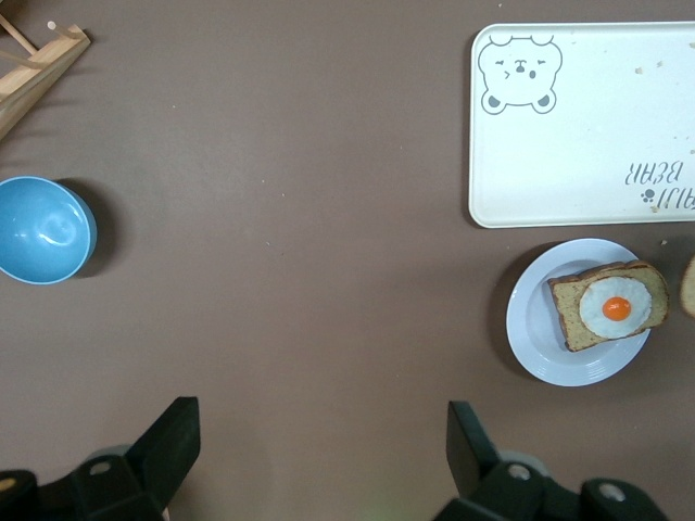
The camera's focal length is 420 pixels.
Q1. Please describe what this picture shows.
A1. The picture shows a brownish-grey surface holding a bowl, a plate with egg-topped bread, a rectangular tray decorated with a bear drawing, and part of a wooden object with pegs, with two black gripper parts at the lower edge.

Q2. For this image, determine the depth of the egg slice near column 610, row 307.
A2. Approximately 57.4 centimeters.

Q3. Check whether the distance from the camera to pixel column 185, row 450 is below 20 centimeters. (yes/no)
A3. Yes.

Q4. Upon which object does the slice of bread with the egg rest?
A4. The slice of bread with the egg rests on a round plate.

Q5. Camera-to-pixel column 616, row 41 range?
A5. Approximately 56.3 centimeters.

Q6. what is distance between the egg slice near column 610, row 307 and pixel column 238, row 113
A6. Approximately 56.9 centimeters.

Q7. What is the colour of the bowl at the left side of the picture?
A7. The bowl is blue.

